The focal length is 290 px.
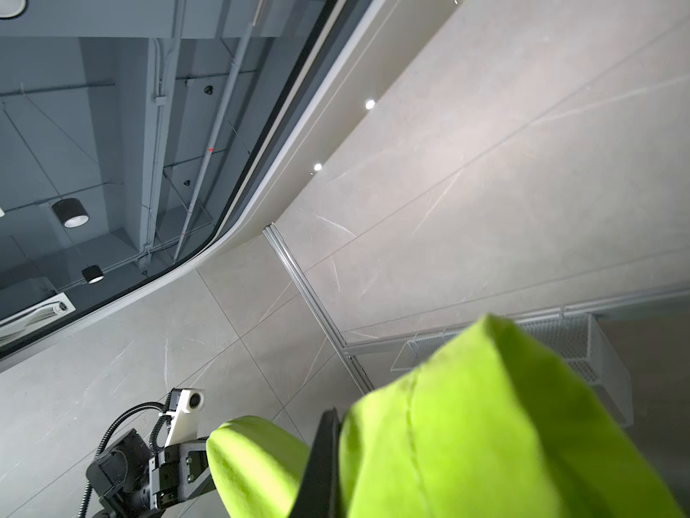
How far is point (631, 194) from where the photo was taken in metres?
0.417

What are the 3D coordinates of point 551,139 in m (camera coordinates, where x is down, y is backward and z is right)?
(-0.169, -0.444, 0.312)

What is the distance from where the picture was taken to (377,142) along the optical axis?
2.070 feet

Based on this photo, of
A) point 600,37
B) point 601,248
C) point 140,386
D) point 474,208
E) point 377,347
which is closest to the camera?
point 600,37

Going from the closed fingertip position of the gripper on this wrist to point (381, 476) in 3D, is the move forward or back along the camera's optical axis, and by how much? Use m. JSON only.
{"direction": "back", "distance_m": 0.018}

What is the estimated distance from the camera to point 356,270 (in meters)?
0.864

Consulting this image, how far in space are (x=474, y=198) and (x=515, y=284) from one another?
0.183m

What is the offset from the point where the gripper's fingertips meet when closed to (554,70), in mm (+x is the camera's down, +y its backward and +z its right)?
(-296, -315, 294)

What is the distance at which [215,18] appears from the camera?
190.2cm

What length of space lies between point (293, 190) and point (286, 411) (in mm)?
648

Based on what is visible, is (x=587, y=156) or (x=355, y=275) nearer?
(x=587, y=156)

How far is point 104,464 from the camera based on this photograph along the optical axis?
0.426 m

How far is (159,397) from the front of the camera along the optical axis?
76.2cm

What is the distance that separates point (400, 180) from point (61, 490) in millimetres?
979

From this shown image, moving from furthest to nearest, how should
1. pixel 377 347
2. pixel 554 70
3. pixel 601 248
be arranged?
pixel 377 347 → pixel 601 248 → pixel 554 70

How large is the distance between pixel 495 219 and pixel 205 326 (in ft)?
2.675

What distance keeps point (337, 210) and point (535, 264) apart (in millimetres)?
476

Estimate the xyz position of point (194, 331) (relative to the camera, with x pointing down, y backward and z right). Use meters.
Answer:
(0.201, -0.850, -0.445)

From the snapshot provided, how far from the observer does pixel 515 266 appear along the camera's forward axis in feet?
1.845

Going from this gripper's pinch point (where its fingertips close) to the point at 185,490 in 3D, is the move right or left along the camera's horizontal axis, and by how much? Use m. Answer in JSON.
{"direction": "left", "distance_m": 0.217}

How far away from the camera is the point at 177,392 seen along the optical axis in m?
0.468

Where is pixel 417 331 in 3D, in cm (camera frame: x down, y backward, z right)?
(18.9, -81.3, 20.0)

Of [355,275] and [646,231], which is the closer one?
[646,231]

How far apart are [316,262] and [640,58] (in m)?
0.804

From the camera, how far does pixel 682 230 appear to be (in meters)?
0.402

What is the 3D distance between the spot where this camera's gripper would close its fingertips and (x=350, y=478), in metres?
0.030

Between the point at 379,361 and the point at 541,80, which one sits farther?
the point at 379,361
